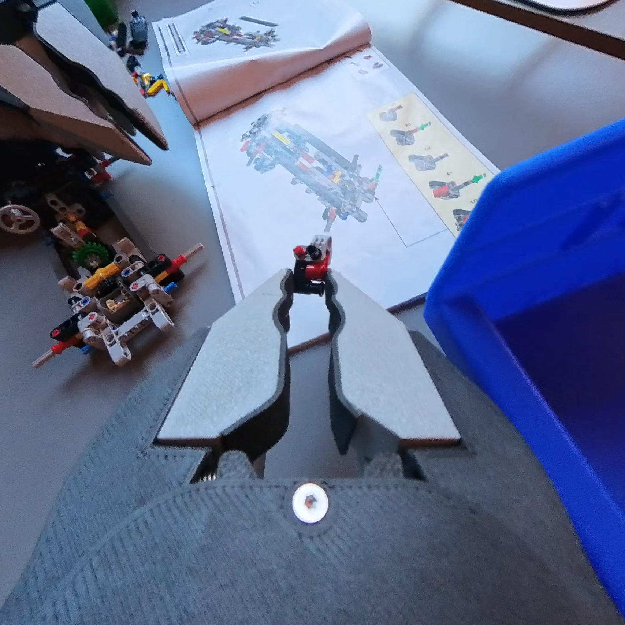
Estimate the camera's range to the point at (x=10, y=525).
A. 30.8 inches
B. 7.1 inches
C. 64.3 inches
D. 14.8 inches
B. 7.1 inches
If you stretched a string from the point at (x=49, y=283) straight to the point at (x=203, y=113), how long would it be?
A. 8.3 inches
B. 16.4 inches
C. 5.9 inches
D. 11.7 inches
A. 8.3 inches
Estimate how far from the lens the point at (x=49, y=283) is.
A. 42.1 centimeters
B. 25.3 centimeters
B. 25.3 centimeters
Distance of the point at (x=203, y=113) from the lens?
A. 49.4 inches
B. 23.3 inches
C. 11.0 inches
C. 11.0 inches
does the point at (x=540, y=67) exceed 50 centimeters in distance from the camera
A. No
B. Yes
A. No
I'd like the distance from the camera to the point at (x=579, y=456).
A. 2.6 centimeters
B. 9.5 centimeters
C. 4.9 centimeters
B. 9.5 centimeters
